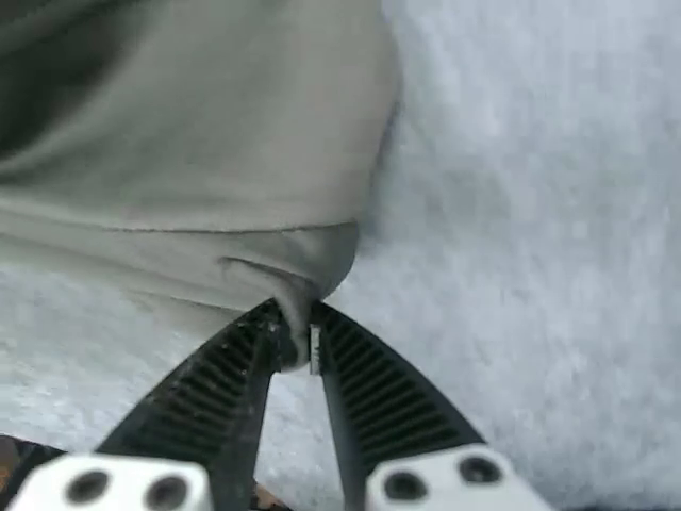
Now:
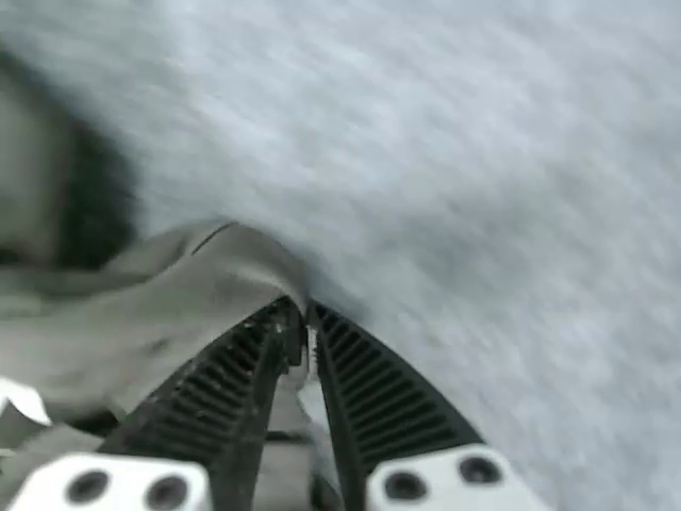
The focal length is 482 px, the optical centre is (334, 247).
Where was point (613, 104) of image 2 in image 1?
out of view
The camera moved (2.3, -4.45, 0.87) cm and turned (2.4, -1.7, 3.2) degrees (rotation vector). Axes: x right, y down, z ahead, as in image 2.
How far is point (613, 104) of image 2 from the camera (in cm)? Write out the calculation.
Match in image 1: out of view, so can't triangulate
Estimated depth ≈ 12.4 cm
